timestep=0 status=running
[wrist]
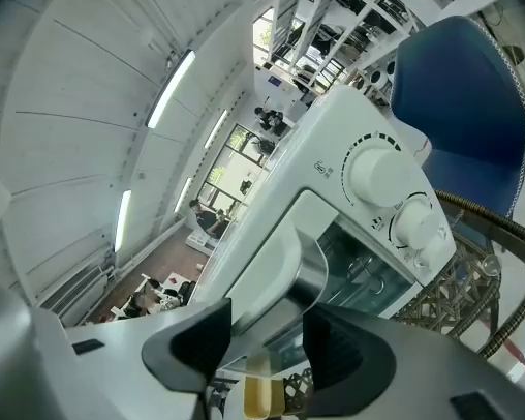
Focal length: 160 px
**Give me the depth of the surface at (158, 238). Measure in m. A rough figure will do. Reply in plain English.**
It's 4.1 metres away.

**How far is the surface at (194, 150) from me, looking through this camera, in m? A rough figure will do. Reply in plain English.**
Somewhere near 4.0 metres.

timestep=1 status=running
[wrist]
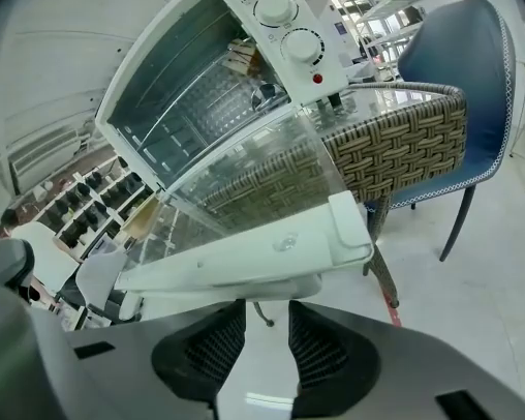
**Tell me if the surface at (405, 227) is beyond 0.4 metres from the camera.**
Yes

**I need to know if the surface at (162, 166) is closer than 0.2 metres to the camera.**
No

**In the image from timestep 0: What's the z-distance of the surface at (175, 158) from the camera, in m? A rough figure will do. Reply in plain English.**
It's 3.7 metres away.

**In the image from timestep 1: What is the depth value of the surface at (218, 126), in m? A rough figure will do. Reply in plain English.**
Looks like 0.5 metres.

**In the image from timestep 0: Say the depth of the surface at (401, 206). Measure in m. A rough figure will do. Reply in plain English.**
0.1 metres or so.

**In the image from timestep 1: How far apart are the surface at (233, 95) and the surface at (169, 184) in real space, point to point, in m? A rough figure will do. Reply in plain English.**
Roughly 0.3 metres.

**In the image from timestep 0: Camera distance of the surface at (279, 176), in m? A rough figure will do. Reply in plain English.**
Depth: 0.1 metres.

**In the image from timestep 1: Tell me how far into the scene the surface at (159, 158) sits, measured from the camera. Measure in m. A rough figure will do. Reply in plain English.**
0.3 metres from the camera.

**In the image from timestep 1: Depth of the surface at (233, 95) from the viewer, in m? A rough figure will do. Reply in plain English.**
Depth: 0.4 metres.

